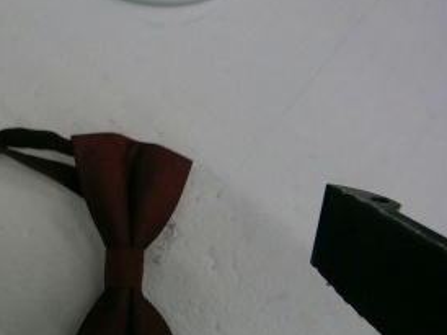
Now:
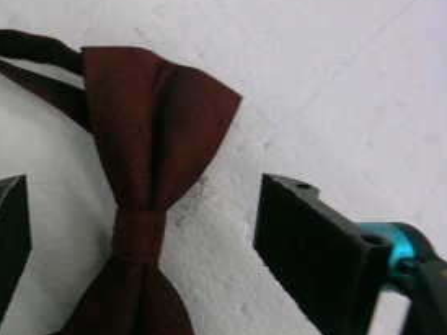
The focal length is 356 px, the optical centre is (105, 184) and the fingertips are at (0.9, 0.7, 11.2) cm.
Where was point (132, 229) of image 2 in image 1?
[118, 262]
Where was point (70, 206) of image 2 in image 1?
[70, 254]
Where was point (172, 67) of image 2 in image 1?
[138, 144]
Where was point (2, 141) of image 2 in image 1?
[14, 209]
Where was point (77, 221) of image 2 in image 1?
[76, 266]
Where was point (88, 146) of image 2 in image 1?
[81, 207]
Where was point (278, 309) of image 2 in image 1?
[245, 325]
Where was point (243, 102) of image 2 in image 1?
[194, 164]
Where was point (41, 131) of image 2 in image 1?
[44, 199]
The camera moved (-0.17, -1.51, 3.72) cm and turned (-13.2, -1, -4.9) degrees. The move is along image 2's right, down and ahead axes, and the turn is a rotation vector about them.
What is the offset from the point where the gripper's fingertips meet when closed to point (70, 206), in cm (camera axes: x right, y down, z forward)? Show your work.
In image 1: (70, 254)
Lens distortion: small
Without the rotation = (70, 254) rotated by (13.2, 1, 4.9) degrees = (75, 168)
Shift in y = 168 − 206 = -38 px
Pixels from centre = 168 − 184 = -16 px
Depth = (focal length × move down − pixels from centre × move ahead) / shift = (356 × (-1.51) − (-16) × 3.72) / (-38) = (-537.56 − (-59.52)) / (-38) = -478.04 / (-38) = 12.6 cm
Right of the camera = (x − centre x) × depth / focal length = (70 − 105) × 12.6 / 356 = -1.2 cm
Down from the camera = (y − centre y) × depth / focal length = (206 − 184) × 12.6 / 356 = 0.8 cm
From the fingertips = (right, down, depth) − fingertips = (-1.2, 0.8, 12.6) − (0.9, 0.7, 11.2) = (-2.1, 0.1, 1.4) cm
Between the fingers? maybe
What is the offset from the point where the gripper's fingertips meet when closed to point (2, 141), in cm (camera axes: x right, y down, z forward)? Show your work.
In image 1: (14, 209)
Lens distortion: small
Without the rotation = (14, 209) rotated by (13.2, 1, 4.9) degrees = (21, 119)
Shift in y = 119 − 141 = -22 px
Pixels from centre = 119 − 184 = -65 px
Depth = (focal length × move down − pixels from centre × move ahead) / shift = (356 × (-1.51) − (-65) × 3.72) / (-22) = (-537.56 − (-241.8)) / (-22) = -295.76 / (-22) = 13.4 cm
Right of the camera = (x − centre x) × depth / focal length = (2 − 105) × 13.4 / 356 = -3.9 cm
Down from the camera = (y − centre y) × depth / focal length = (141 − 184) × 13.4 / 356 = -1.6 cm
From the fingertips = (right, down, depth) − fingertips = (-3.9, -1.6, 13.4) − (0.9, 0.7, 11.2) = (-4.8, -2.3, 2.2) cm
Between the fingers? no
